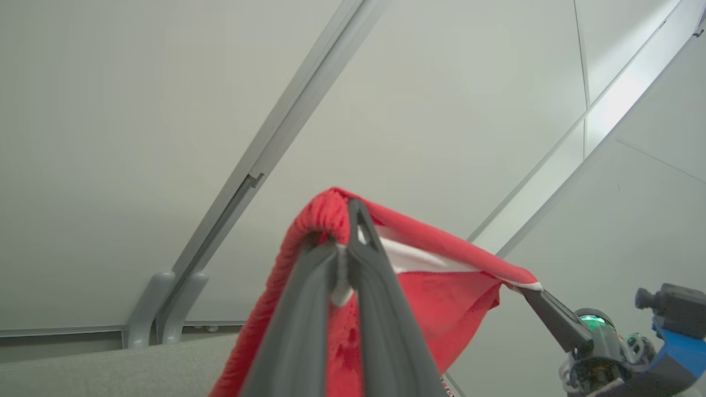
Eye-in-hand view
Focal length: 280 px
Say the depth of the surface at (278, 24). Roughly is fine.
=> 39 centimeters
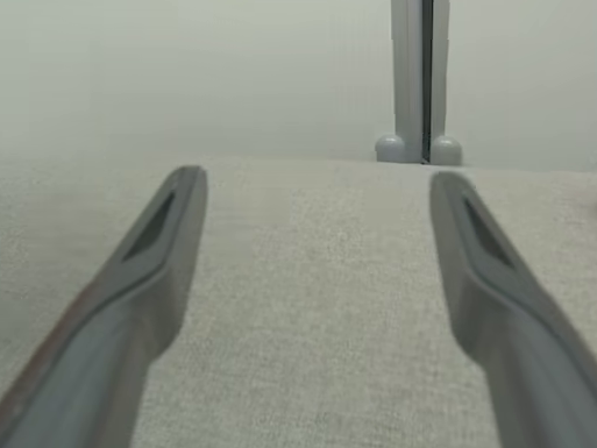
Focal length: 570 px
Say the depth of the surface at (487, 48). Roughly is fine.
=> 63 centimeters
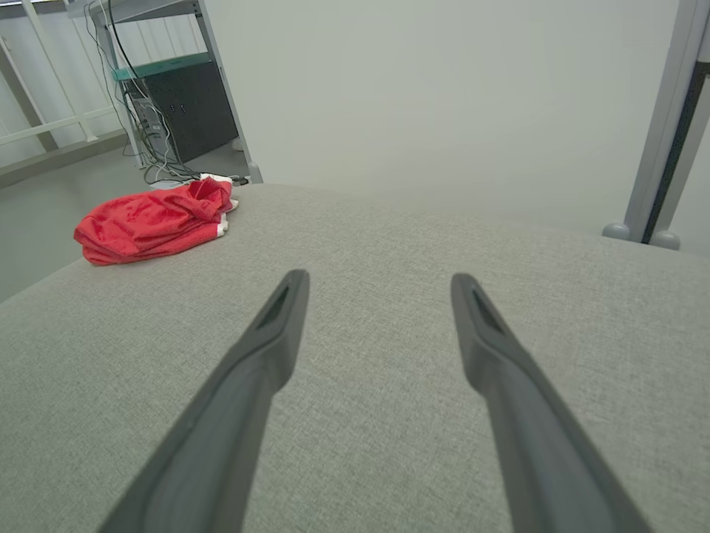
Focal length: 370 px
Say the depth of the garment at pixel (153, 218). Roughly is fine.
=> 42 centimeters
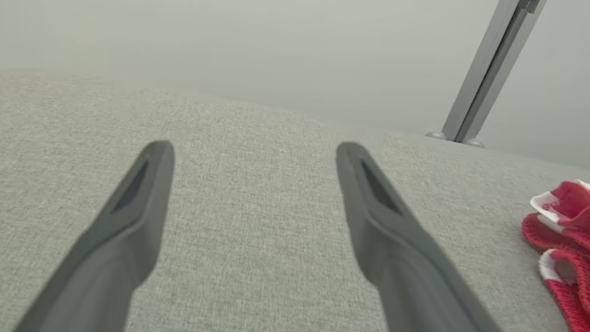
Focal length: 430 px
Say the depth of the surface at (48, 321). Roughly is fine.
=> 6 centimeters
